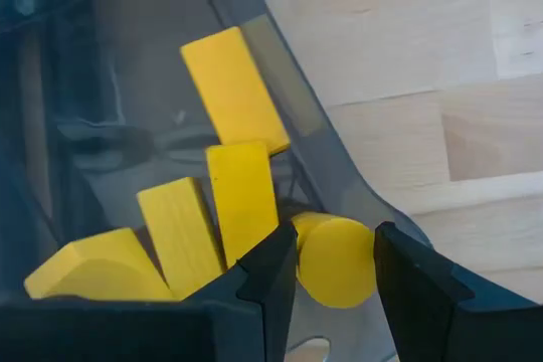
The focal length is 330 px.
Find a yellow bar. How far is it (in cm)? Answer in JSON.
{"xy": [236, 161], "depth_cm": 13.9}
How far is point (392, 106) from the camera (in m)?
0.168
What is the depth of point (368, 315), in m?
0.166
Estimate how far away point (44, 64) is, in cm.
18.4
